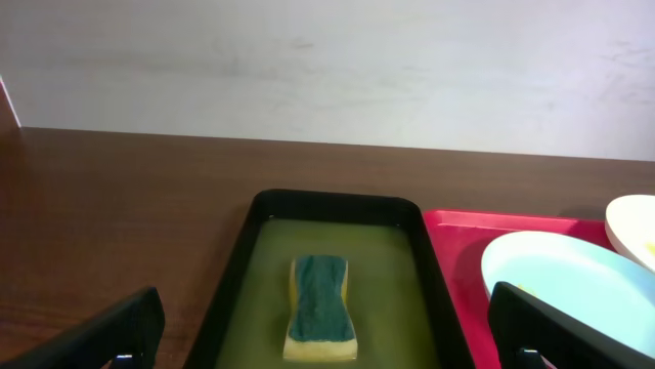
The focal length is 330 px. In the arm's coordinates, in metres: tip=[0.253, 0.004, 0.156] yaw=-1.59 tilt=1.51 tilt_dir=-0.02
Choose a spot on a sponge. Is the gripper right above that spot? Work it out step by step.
Sponge: at (321, 339)
Spot straight below the gripper: below the image
Gap right in the image ≈ 0.005 m
Gap up in the image ≈ 0.086 m
Image right, in the arm's axes = (cos(yaw), sin(yaw)) = (cos(-1.59), sin(-1.59)) = (-0.019, -1.000)
Image up, in the arm's axes = (-sin(yaw), cos(yaw)) = (1.000, -0.019)
Move = gap right · image right + gap up · image up = 0.005 · (-0.019, -1.000) + 0.086 · (1.000, -0.019) = (0.086, -0.007) m
Goal = tip + move = (0.253, 0.004) + (0.086, -0.007) = (0.339, -0.003) m
Length of the move = √(0.086² + (-0.007)²) = 0.086 m
Lined up (within 0.02 m)? 0.086 ≥ 0.02, so no
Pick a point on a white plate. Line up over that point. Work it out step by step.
White plate: at (580, 278)
Spot straight below the gripper: below the image
Gap right in the image ≈ 0.276 m
Gap up in the image ≈ 0.187 m
Image right, in the arm's axes = (cos(yaw), sin(yaw)) = (cos(-1.59), sin(-1.59)) = (-0.019, -1.000)
Image up, in the arm's axes = (-sin(yaw), cos(yaw)) = (1.000, -0.019)
Move = gap right · image right + gap up · image up = 0.276 · (-0.019, -1.000) + 0.187 · (1.000, -0.019) = (0.182, -0.280) m
Goal = tip + move = (0.253, 0.004) + (0.182, -0.280) = (0.435, -0.276) m
Length of the move = √(0.182² + (-0.280)²) = 0.334 m
Already lined up (within 0.02 m)? 0.334 ≥ 0.02, so no
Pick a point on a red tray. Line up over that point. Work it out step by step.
Red tray: at (463, 231)
Spot straight below the gripper: below the image
Gap right in the image ≈ 0.176 m
Gap up in the image ≈ 0.261 m
Image right, in the arm's axes = (cos(yaw), sin(yaw)) = (cos(-1.59), sin(-1.59)) = (-0.019, -1.000)
Image up, in the arm's axes = (-sin(yaw), cos(yaw)) = (1.000, -0.019)
Move = gap right · image right + gap up · image up = 0.176 · (-0.019, -1.000) + 0.261 · (1.000, -0.019) = (0.258, -0.181) m
Goal = tip + move = (0.253, 0.004) + (0.258, -0.181) = (0.511, -0.177) m
Length of the move = √(0.258² + (-0.181)²) = 0.315 m
Already lined up (within 0.02 m)? 0.315 ≥ 0.02, so no
